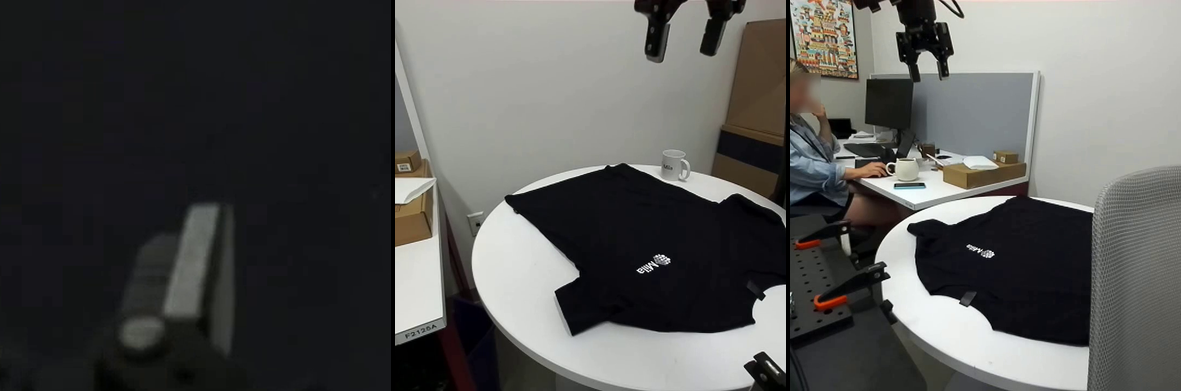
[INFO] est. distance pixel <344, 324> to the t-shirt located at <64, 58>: 29.4 cm
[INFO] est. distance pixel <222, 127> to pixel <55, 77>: 11.9 cm
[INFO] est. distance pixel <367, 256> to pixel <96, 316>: 22.2 cm
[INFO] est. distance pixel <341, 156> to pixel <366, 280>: 11.1 cm
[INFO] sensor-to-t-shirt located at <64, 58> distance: 63.8 cm
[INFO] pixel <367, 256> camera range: 68.8 cm
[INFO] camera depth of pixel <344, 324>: 72.9 cm
